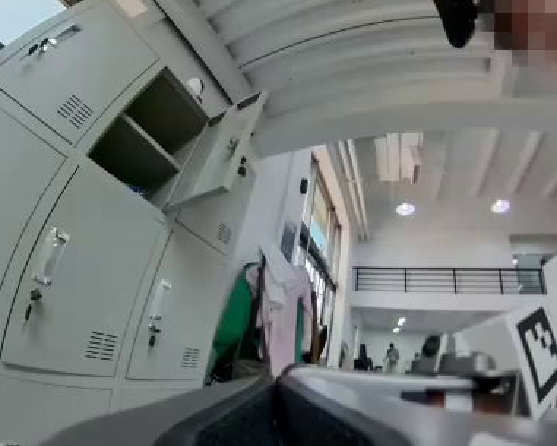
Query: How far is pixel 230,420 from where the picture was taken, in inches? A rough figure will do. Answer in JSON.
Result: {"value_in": 2}
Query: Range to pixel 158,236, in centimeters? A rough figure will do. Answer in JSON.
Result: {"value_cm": 55}
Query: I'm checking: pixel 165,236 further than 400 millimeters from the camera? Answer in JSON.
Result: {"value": true}
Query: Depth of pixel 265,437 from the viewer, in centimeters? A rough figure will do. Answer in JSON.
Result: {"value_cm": 7}
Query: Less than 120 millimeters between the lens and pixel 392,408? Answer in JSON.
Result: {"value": true}
